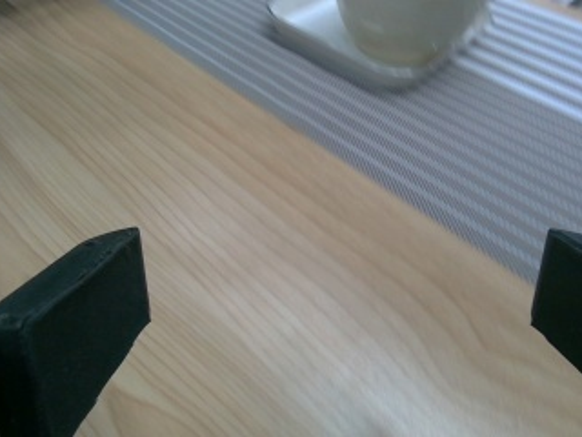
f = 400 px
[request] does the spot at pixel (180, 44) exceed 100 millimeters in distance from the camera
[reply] yep
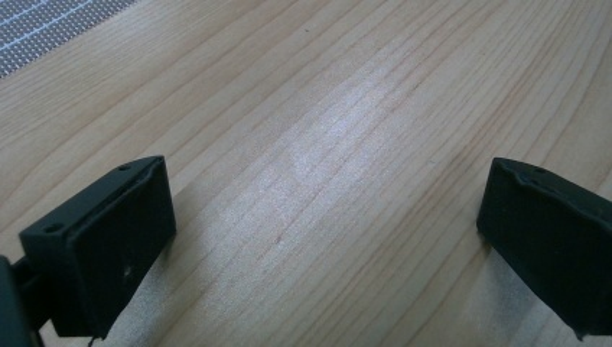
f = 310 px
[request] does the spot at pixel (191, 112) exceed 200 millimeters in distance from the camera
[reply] nope
